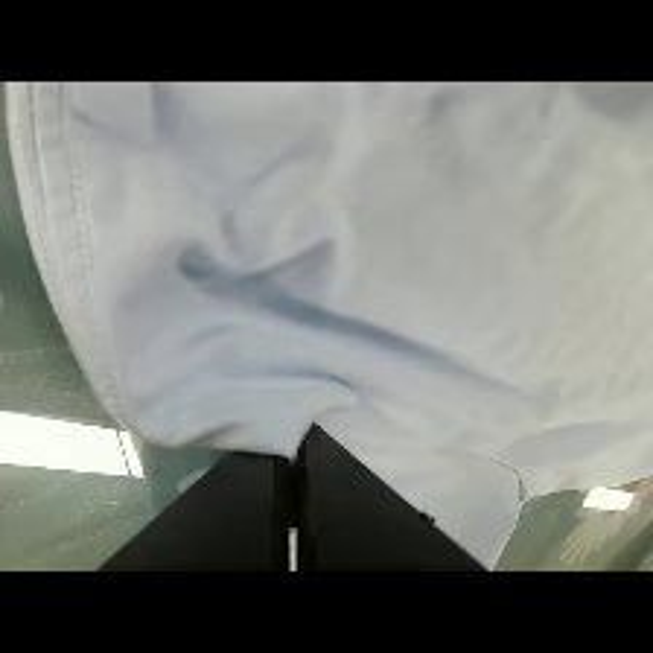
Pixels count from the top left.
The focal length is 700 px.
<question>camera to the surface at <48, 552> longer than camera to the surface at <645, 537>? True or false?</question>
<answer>False</answer>
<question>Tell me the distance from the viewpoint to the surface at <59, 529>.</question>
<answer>18.1cm</answer>
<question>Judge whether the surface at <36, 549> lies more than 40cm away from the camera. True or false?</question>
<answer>False</answer>
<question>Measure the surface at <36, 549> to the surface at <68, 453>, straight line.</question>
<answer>3.2cm</answer>
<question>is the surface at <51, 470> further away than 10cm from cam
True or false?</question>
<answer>True</answer>
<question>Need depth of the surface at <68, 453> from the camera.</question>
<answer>16.9cm</answer>
